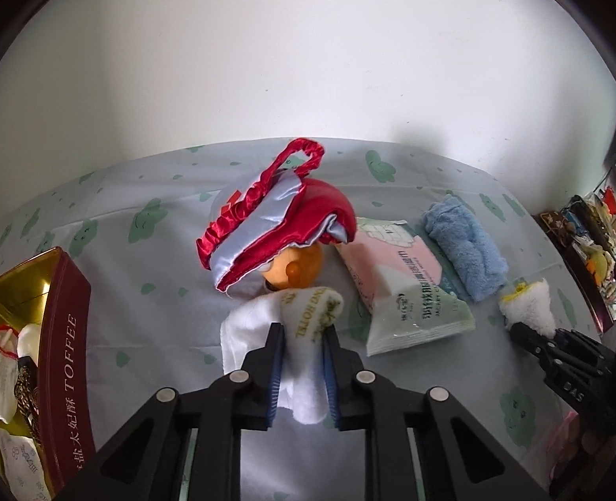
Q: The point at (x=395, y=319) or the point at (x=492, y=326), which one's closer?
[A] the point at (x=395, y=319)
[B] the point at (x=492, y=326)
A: [A]
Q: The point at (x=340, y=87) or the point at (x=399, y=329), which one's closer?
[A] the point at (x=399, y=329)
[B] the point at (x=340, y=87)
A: [A]
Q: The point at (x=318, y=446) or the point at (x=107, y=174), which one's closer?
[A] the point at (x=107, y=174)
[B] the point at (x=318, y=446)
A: [B]
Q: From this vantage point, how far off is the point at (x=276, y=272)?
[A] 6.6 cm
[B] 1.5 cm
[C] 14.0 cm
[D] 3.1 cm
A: [C]
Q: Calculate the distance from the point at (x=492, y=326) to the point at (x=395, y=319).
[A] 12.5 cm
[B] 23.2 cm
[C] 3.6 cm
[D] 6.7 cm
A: [A]
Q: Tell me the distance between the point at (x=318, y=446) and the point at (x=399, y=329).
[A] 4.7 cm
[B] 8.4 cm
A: [B]
